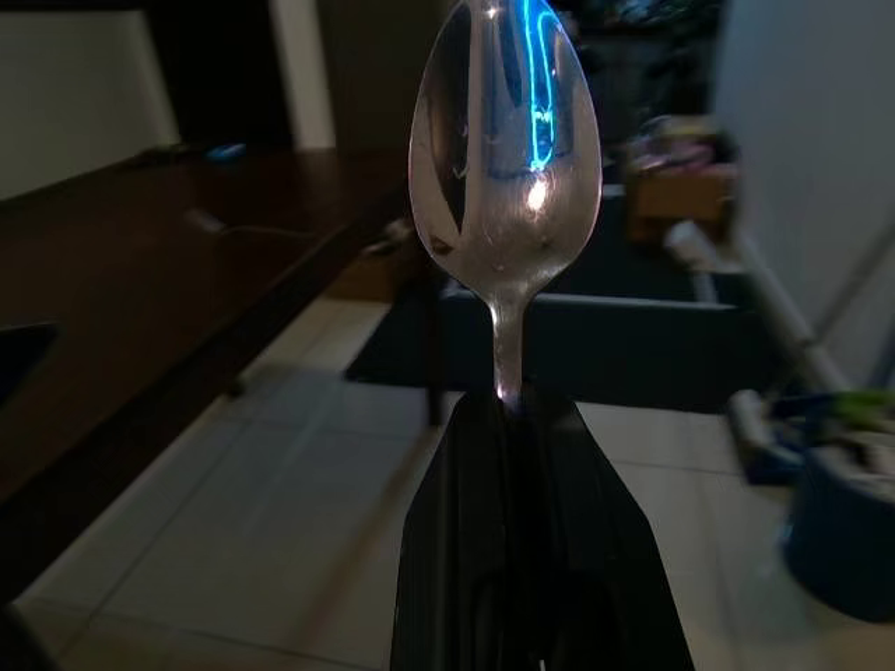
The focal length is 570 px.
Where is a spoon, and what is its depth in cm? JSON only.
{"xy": [505, 140], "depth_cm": 11.0}
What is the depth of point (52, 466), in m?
0.39
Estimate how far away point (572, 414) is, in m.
0.10
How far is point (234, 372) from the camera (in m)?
0.59
